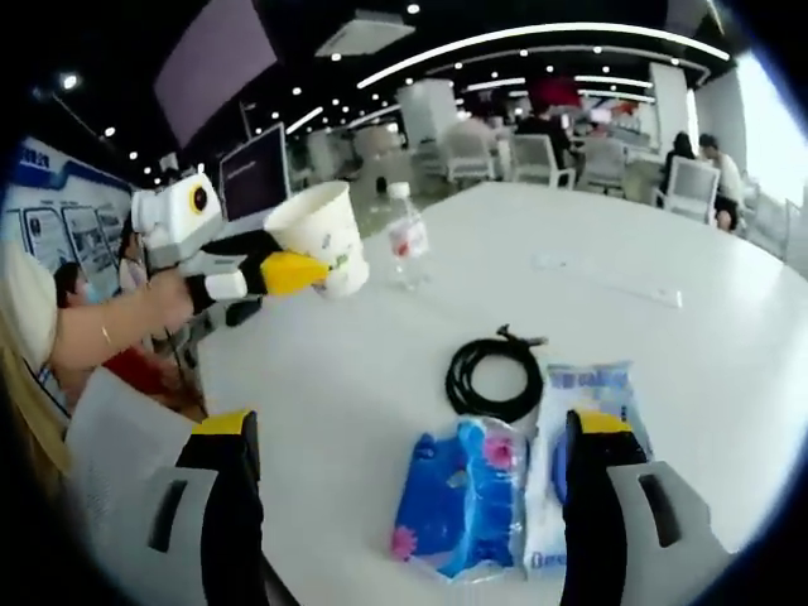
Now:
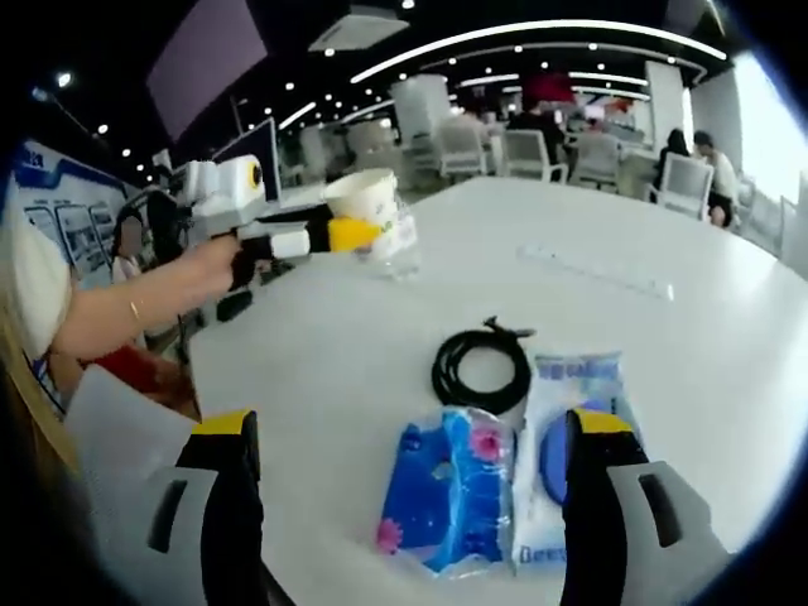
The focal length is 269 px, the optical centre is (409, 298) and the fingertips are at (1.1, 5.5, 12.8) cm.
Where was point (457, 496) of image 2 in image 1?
[471, 503]
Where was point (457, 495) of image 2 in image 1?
[472, 503]
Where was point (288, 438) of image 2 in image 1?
[299, 447]
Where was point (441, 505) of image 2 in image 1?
[455, 513]
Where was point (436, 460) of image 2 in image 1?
[451, 469]
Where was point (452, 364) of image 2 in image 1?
[466, 372]
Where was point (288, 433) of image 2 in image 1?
[299, 442]
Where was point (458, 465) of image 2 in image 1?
[473, 473]
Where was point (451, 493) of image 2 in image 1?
[466, 500]
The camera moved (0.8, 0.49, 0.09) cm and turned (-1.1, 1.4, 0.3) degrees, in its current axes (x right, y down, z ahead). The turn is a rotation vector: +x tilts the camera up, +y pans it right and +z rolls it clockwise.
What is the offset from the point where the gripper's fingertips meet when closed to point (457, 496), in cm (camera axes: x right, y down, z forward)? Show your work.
Match in image 1: (471, 503)
Lens distortion: too large to triangulate
Estimated depth: about 14.3 cm
Right of the camera: about 3.2 cm
Down from the camera: about 13.4 cm
From the fingertips = (right, down, depth) - fingertips = (3.2, 13.4, 14.3) - (1.1, 5.5, 12.8) = (2.1, 7.9, 1.5) cm
Is that point where the fingertips would close? no
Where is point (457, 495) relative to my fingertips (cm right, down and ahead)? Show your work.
Match in image 1: (472, 503)
Lens distortion: too large to triangulate
Estimated depth: about 14.3 cm
Right of the camera: about 3.3 cm
Down from the camera: about 13.3 cm
From the fingertips = (right, down, depth) - fingertips = (3.3, 13.3, 14.3) - (1.1, 5.5, 12.8) = (2.2, 7.8, 1.5) cm
Is that point where the fingertips would close? no
